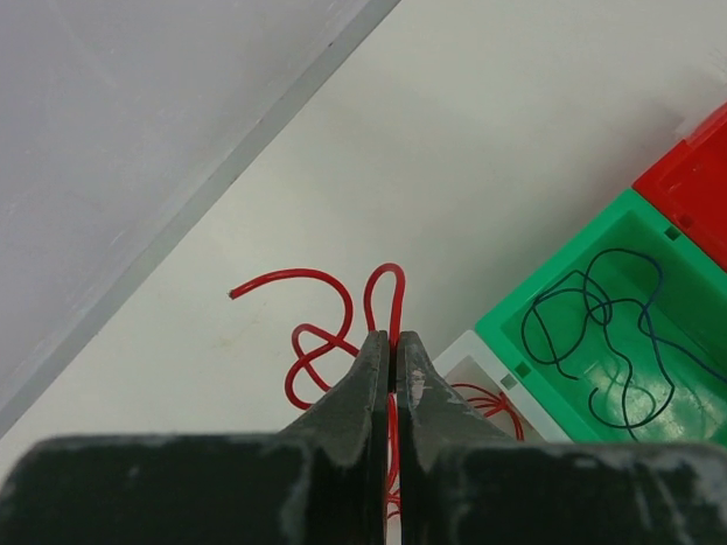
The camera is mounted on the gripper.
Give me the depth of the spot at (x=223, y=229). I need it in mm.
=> It's about 402 mm away.
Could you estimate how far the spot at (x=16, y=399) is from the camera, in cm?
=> I'd estimate 40.5 cm.
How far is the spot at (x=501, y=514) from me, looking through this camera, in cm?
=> About 3.0 cm.
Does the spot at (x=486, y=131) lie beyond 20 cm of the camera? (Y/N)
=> Y.
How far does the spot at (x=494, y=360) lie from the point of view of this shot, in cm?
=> Its depth is about 26.3 cm.
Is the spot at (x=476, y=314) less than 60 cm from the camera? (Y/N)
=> Y.
